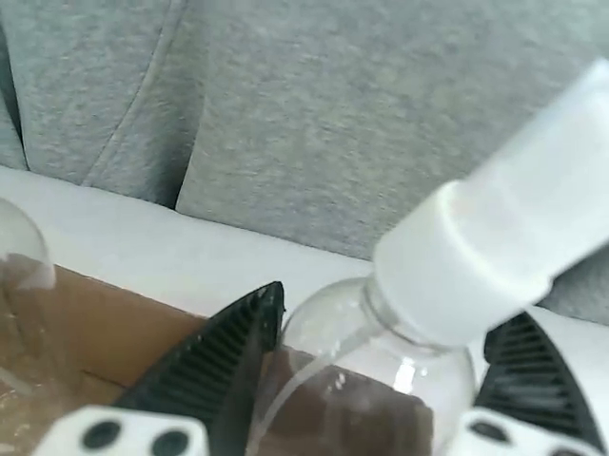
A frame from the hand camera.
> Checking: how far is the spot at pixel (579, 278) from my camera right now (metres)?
Maybe 0.252 m.
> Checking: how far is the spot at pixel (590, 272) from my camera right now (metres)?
Maybe 0.248 m.
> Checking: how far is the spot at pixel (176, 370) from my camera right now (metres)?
Maybe 0.090 m.
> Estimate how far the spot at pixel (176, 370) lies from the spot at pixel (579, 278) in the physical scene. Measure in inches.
Roughly 9.7 in in a straight line.
